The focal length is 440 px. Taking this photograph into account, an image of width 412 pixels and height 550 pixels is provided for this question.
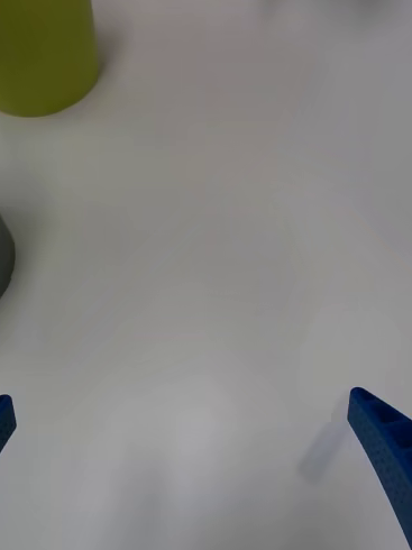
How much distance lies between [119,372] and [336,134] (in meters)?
0.35

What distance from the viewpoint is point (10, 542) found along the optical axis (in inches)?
13.00

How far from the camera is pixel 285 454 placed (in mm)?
359

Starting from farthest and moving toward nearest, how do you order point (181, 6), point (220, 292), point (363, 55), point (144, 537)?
point (181, 6)
point (363, 55)
point (220, 292)
point (144, 537)

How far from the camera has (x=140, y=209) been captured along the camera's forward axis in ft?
1.53

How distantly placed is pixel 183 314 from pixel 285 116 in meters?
0.27

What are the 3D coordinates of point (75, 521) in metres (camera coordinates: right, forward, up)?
(-0.102, 0.337, -0.194)

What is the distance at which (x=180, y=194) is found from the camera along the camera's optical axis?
474 millimetres

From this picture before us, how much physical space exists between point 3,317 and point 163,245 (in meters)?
0.17

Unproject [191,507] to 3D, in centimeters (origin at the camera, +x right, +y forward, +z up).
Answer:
(-1.2, 34.2, -18.3)

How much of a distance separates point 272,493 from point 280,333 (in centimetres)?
13.3

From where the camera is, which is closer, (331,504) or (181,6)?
(331,504)

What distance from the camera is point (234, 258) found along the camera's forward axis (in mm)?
439

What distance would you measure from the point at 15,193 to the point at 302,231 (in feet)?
1.03

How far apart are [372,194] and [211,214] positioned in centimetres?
17.0

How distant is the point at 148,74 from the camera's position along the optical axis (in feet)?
1.82

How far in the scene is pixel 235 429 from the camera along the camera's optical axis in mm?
368

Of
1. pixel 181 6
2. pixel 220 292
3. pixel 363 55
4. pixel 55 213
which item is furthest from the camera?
pixel 181 6

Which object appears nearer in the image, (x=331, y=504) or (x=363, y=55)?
(x=331, y=504)

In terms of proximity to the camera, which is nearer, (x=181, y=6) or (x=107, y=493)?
(x=107, y=493)

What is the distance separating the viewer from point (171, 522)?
1.107ft

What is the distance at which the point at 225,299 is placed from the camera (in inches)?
16.54

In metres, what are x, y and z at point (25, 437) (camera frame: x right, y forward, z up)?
(-0.154, 0.365, -0.138)
